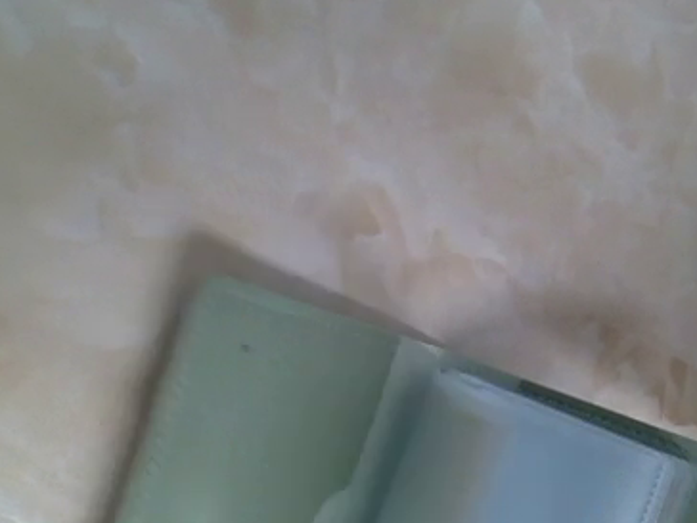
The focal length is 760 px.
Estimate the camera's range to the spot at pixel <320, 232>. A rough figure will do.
Maybe 7 in.
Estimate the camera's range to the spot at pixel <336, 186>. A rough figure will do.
Maybe 7 in.
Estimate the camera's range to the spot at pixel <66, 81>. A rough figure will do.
Maybe 6 in.
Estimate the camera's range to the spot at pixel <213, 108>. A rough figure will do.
Maybe 7 in.
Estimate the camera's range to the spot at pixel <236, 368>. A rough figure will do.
Maybe 7 in.
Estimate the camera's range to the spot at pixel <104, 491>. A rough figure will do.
Maybe 7 in.
